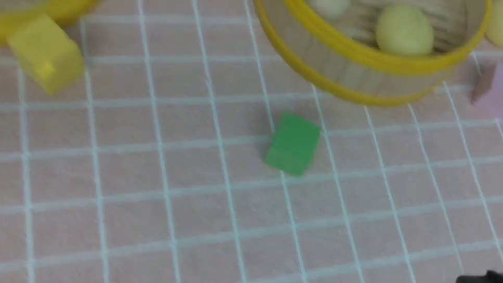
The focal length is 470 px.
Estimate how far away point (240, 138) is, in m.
0.417
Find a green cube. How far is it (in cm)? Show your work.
Location: (293, 144)
Edge pixels: (283, 172), (302, 116)
Size in pixels = √((302 − 283)² + (172 − 116)²) = 59 px
True size ≈ 5.0 cm
Depth = focal length × true size / size in pixels = 470 × 5.0 / 59 = 39.8 cm
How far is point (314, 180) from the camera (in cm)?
42.5
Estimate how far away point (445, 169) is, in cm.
48.1
